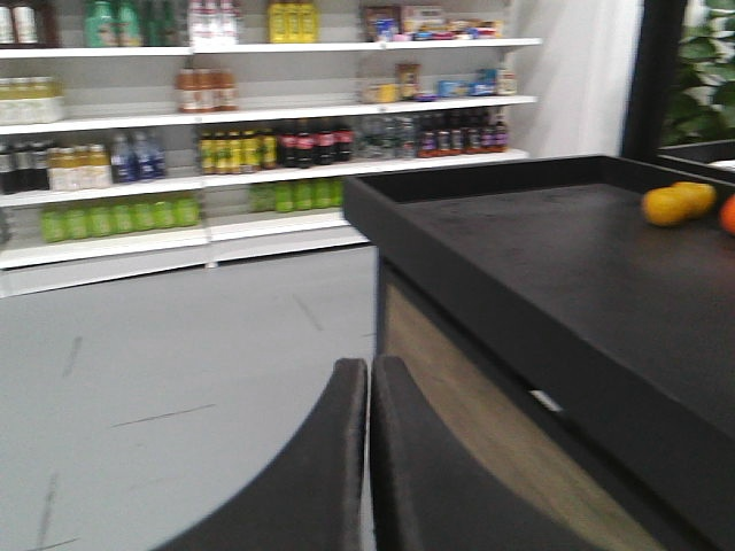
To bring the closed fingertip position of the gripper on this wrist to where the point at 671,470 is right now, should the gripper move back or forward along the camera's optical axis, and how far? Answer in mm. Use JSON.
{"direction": "forward", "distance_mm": 354}

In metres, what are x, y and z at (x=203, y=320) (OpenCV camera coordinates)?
(-0.634, 0.243, 2.231)

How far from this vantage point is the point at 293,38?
8.782ft

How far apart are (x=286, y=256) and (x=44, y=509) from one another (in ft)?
5.568

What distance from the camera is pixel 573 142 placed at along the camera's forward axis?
3.042 metres

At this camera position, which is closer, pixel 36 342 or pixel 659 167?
pixel 659 167

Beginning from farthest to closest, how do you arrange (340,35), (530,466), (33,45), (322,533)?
(340,35)
(33,45)
(530,466)
(322,533)

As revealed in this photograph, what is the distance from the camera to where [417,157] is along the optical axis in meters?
3.087

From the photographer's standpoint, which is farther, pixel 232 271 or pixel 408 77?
pixel 408 77

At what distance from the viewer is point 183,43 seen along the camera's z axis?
2.700 meters

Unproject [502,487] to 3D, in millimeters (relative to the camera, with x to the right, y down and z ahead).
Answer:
(18, 29, 73)

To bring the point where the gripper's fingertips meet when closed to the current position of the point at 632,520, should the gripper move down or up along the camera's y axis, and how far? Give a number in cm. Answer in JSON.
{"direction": "down", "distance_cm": 25.2}

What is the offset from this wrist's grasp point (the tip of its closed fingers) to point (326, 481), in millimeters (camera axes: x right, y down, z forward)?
(-5, -2, -48)

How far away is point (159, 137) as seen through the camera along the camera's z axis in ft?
9.157

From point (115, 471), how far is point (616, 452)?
51.42 inches

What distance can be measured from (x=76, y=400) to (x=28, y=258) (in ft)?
3.403

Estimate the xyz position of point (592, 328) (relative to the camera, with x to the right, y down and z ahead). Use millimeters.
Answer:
(286, 88, 721)

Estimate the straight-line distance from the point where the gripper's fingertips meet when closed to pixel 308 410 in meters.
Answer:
1.615

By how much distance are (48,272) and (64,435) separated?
1.159 metres

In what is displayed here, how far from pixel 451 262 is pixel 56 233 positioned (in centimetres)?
241.2

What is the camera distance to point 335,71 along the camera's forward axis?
3.033 metres

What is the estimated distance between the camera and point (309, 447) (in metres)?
0.082

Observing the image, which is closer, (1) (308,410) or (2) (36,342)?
(1) (308,410)

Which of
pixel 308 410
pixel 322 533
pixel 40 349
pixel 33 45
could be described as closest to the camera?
pixel 322 533

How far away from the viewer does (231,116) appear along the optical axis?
104.71 inches

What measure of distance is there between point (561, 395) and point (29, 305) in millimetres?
2407

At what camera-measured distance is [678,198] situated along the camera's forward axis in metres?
1.095
